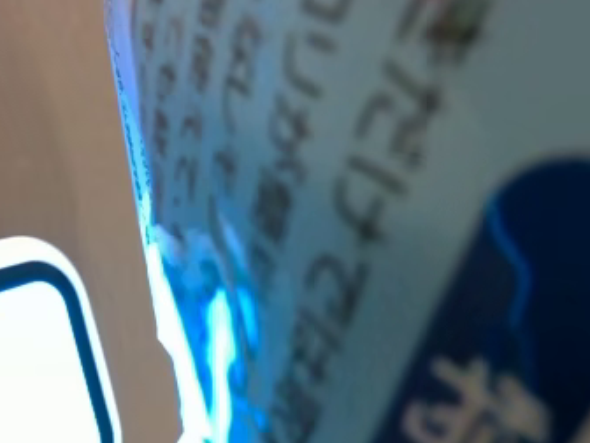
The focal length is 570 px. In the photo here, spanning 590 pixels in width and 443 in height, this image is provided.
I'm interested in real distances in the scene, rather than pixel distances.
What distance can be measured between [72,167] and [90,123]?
1.9 centimetres

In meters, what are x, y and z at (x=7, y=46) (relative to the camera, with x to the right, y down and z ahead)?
(-0.114, -0.070, 0.231)

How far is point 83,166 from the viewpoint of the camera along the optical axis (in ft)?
0.774

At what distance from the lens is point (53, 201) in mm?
237

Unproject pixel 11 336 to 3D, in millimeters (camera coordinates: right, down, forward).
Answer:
(-78, 32, 158)

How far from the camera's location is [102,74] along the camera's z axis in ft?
0.769

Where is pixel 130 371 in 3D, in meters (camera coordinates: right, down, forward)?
(-0.070, 0.064, 0.244)

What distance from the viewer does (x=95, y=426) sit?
0.181 m

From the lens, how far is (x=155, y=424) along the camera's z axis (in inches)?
9.67

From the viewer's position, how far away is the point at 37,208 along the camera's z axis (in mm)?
237

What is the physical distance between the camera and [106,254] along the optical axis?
23.9 centimetres

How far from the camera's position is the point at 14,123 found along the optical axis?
234 mm

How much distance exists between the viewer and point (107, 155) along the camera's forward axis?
0.237 m
